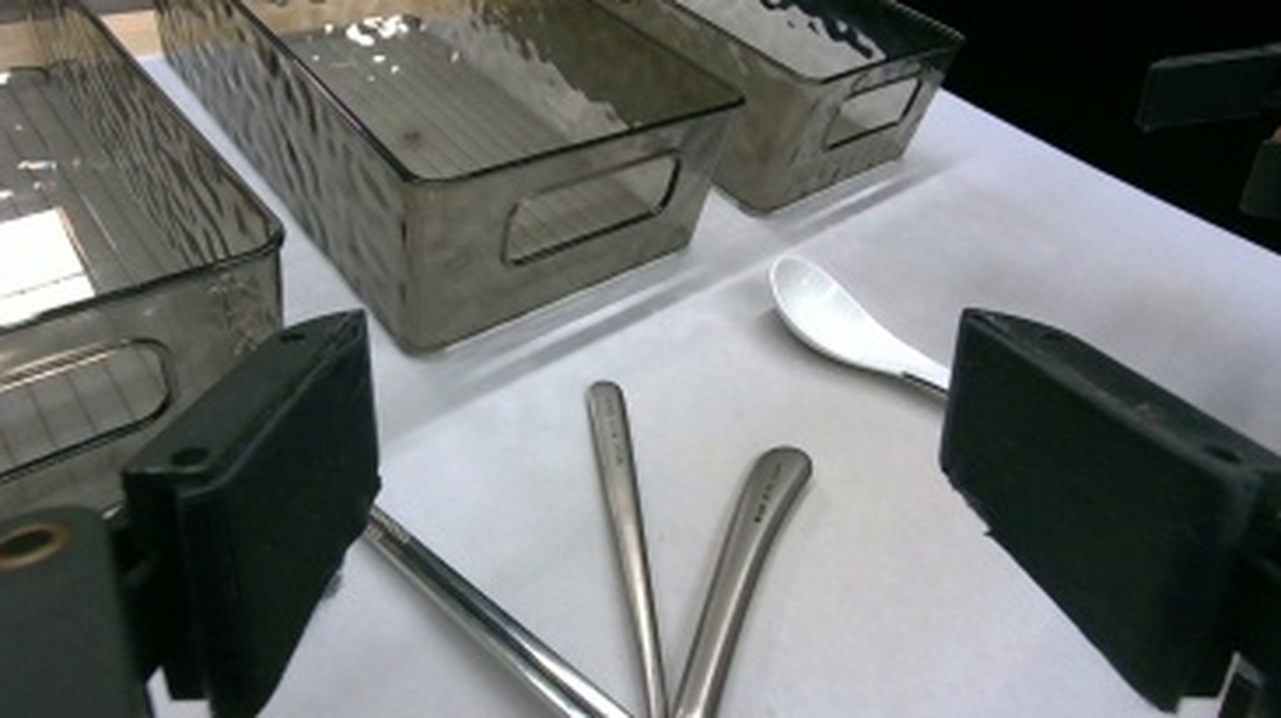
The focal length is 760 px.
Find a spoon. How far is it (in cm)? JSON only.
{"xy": [841, 323], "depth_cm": 33.0}
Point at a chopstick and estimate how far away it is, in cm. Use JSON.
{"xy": [474, 614], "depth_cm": 20.6}
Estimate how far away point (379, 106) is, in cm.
39.4
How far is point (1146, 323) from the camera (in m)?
0.385
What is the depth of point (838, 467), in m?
0.273
